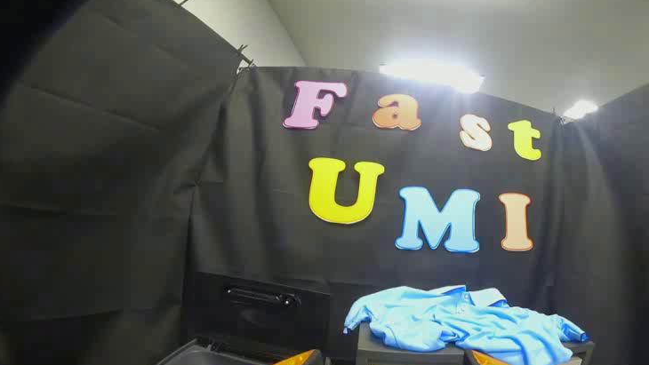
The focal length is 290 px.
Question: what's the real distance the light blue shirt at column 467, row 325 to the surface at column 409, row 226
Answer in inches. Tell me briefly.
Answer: They're about 33.1 in apart.

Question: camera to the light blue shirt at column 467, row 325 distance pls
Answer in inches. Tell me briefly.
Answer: It's about 13.6 in away.

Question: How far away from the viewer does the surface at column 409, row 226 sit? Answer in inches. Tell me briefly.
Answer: Its depth is about 46.2 in.

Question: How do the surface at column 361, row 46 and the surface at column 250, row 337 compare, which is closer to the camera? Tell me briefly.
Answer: The surface at column 250, row 337, by the look of it.

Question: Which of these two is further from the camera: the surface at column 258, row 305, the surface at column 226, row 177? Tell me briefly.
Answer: The surface at column 226, row 177 is more distant.

